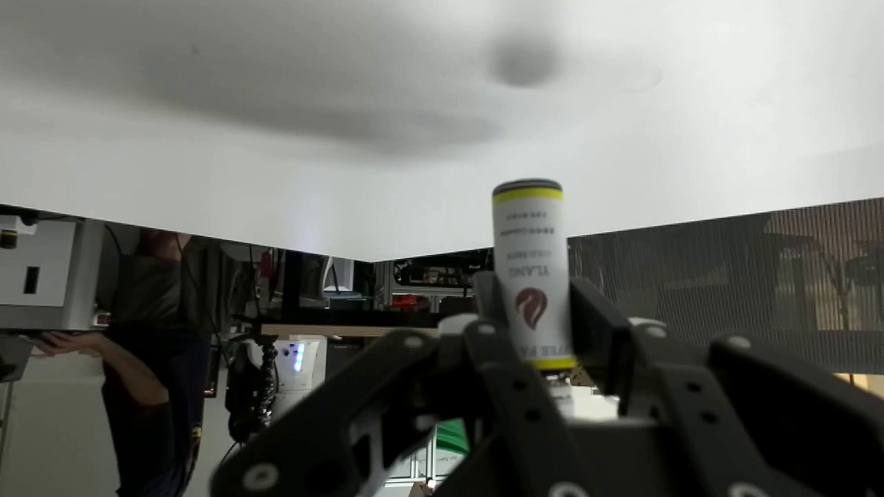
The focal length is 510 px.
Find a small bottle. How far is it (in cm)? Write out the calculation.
Position in the image: (530, 235)
Endpoints: (498, 279), (568, 273)
Span in the image = √((568 - 498)² + (279 - 273)²) = 70 px
True span ≈ 2.2 cm
Distance from the camera = focal length · true span / span in the image = 510 · 2.2 / 70 = 16.0 cm
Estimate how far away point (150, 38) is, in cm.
13.3
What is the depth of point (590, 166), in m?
0.224
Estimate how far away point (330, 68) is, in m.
0.146
